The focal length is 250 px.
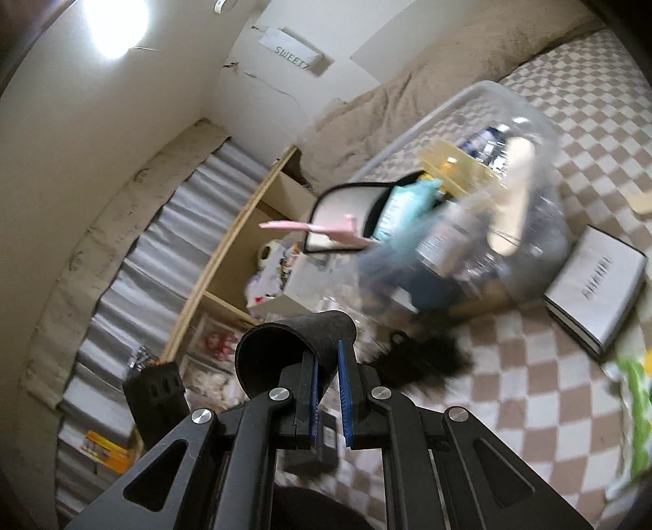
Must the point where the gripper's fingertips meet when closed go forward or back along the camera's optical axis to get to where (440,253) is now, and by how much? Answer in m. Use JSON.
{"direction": "forward", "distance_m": 0.124}

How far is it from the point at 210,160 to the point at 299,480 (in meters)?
1.506

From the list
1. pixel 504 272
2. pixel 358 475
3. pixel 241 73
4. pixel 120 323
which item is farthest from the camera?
pixel 241 73

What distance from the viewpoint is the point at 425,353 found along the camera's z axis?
0.332 metres

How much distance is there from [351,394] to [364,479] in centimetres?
31.5

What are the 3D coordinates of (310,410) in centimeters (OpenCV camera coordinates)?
(-0.6, 4.3, 7.5)

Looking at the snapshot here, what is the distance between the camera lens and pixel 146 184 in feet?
3.107

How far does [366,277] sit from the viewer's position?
0.320 m

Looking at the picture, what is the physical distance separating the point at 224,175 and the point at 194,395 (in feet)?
3.722

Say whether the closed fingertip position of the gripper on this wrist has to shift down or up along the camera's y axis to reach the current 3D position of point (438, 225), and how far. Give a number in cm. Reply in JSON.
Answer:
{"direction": "up", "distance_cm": 9.2}

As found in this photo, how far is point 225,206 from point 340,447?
4.061ft

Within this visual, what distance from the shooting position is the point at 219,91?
106.2 cm

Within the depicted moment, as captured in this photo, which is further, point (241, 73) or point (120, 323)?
point (241, 73)

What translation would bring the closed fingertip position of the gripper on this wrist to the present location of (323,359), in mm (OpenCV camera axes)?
(-3, 0, -17)

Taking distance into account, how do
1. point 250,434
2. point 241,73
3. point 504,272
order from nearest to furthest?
point 250,434 → point 504,272 → point 241,73

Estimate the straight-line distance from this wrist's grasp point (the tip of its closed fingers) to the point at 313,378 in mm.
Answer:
38

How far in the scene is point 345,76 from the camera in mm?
918

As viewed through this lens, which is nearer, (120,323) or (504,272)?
(504,272)

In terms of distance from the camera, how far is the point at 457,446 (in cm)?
5.1

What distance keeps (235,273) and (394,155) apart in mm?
815

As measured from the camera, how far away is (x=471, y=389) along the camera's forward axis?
0.817 feet

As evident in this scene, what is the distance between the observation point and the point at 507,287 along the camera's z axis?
0.262m

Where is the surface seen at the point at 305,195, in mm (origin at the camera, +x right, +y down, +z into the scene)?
(-110, -410, 1187)

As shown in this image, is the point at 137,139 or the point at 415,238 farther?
the point at 137,139

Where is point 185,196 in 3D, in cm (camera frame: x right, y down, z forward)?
(-73.0, -42.5, 108.6)

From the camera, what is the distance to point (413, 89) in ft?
2.325

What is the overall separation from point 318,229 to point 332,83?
110.6 centimetres
